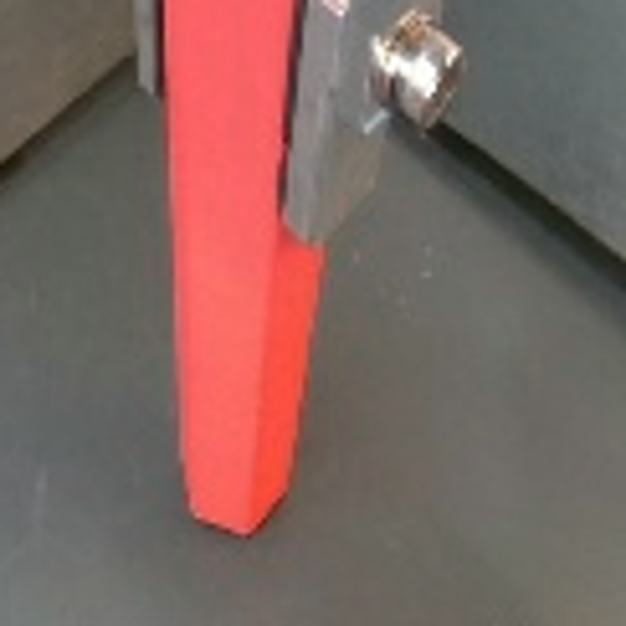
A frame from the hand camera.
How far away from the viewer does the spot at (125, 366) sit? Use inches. about 10.2 inches
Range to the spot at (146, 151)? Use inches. about 11.9 inches
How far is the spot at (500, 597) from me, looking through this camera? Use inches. about 9.3 inches
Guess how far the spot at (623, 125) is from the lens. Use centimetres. about 27.8 centimetres
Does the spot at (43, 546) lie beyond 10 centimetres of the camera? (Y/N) Y
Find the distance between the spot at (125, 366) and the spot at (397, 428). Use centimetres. about 8.8 centimetres
